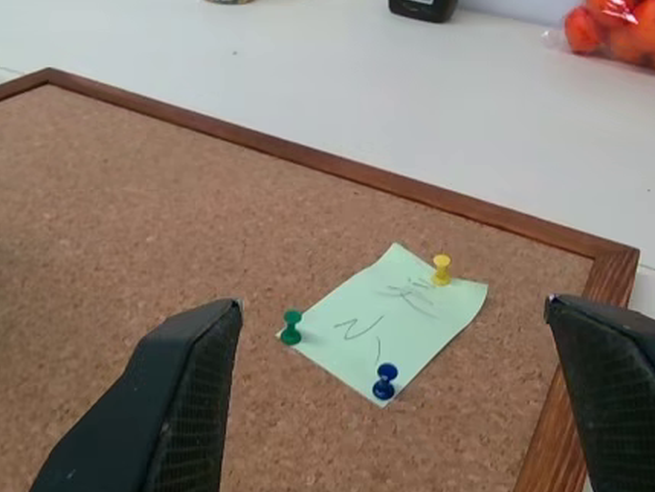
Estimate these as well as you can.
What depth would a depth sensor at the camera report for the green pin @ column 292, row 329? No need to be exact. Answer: about 22cm
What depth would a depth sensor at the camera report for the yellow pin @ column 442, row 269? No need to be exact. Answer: about 25cm
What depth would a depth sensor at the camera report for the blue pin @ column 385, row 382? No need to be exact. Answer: about 20cm
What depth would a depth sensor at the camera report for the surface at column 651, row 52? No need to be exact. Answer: about 51cm
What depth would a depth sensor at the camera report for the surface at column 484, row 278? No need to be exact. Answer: about 25cm
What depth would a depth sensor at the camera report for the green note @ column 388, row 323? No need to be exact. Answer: about 23cm
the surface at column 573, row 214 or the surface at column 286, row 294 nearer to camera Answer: the surface at column 286, row 294
